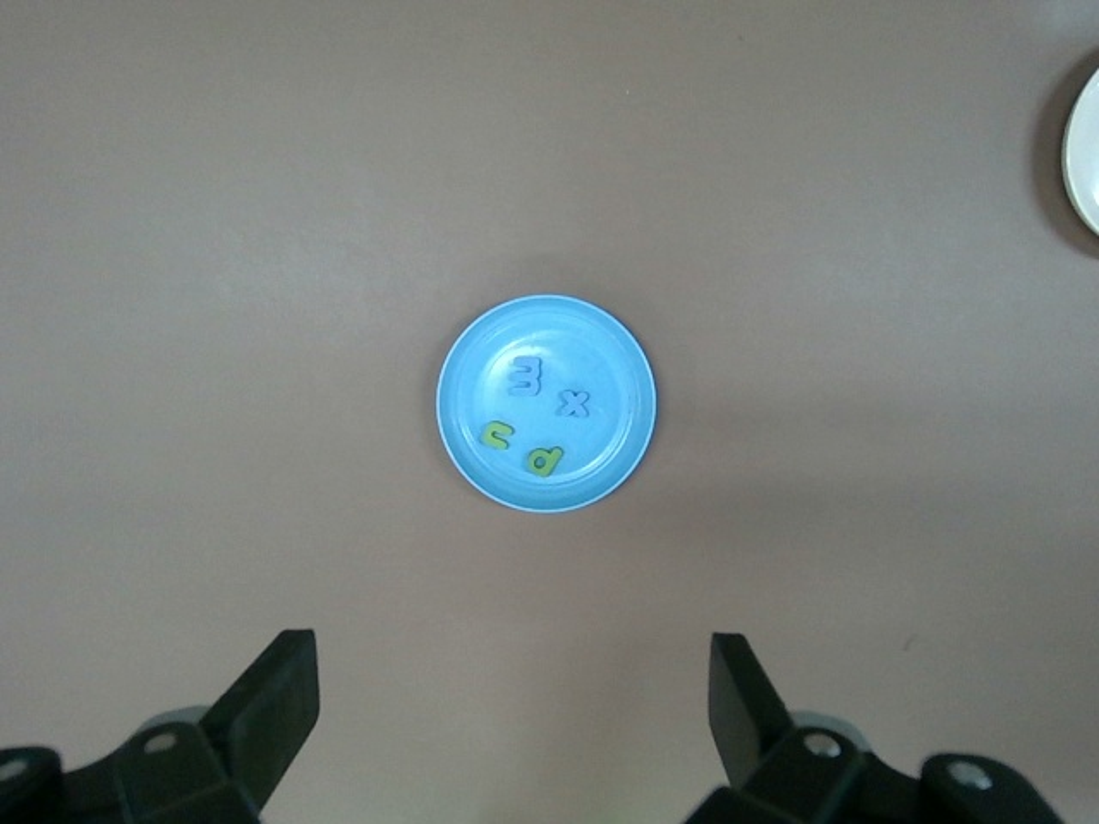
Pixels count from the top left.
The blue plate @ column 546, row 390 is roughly 8 in across.
